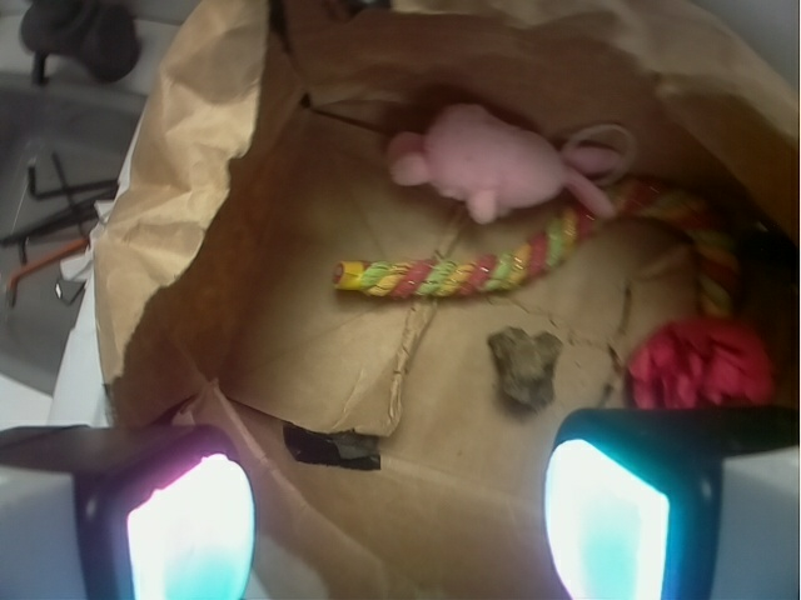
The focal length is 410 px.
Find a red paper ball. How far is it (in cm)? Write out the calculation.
Location: (698, 364)
Endpoints: (628, 363), (771, 363)
Apparent size = 771 - 628 = 143 px
Real size ≈ 5.9 cm
Distance = focal length · real size / apparent size = 410 · 5.9 / 143 = 16.9 cm
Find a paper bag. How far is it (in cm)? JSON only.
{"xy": [162, 238], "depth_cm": 9.8}
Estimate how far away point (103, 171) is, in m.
0.320
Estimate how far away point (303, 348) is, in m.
0.217
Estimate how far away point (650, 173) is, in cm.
19.4
